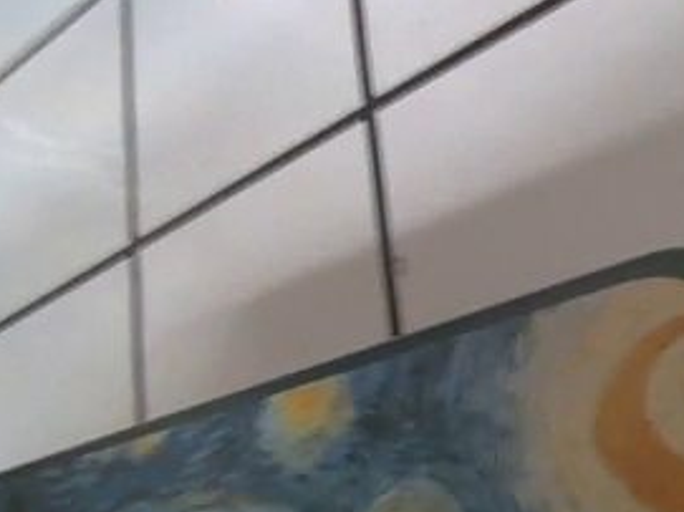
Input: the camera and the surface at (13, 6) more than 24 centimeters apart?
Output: yes
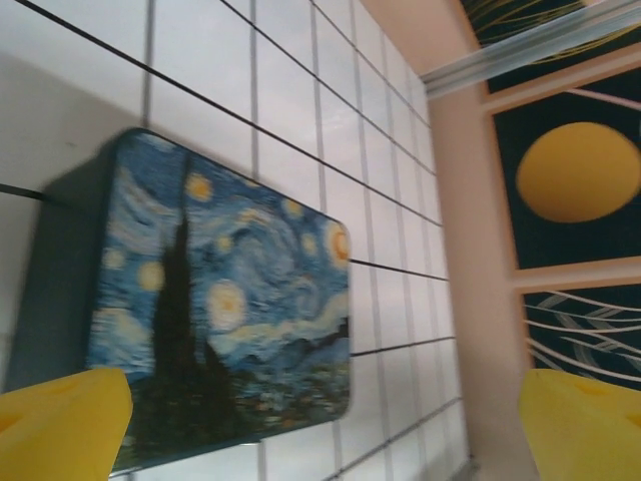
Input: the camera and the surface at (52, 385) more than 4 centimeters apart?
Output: yes
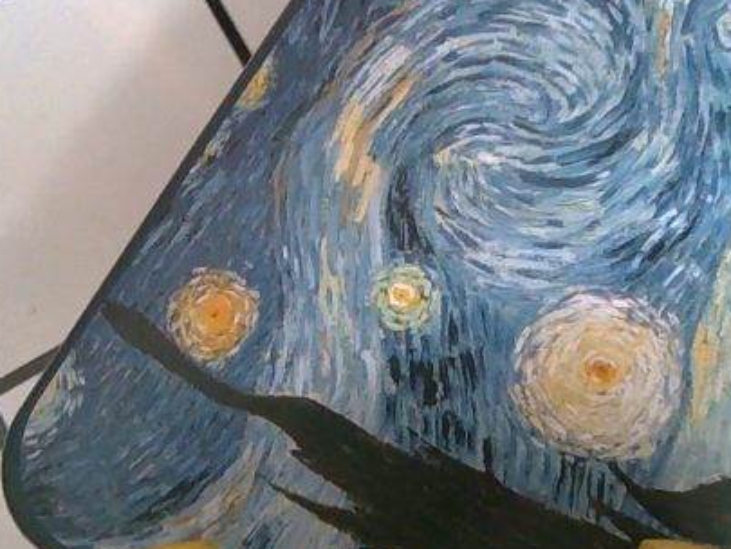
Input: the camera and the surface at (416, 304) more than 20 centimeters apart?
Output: no
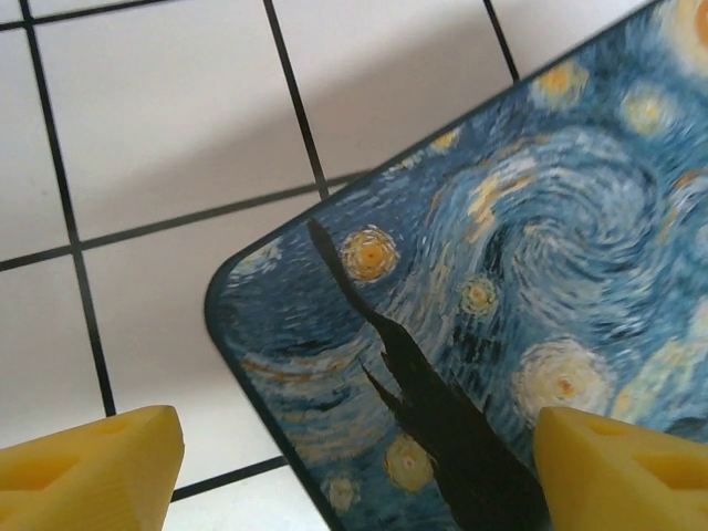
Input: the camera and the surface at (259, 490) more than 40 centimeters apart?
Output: no
